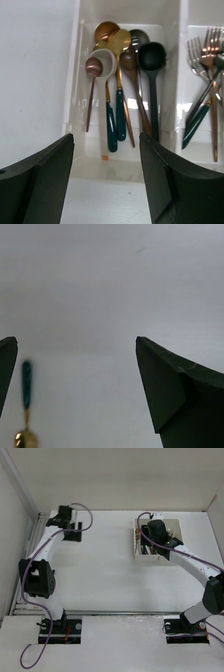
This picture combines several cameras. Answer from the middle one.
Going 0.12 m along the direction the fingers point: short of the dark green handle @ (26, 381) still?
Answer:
no
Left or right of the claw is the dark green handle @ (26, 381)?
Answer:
left
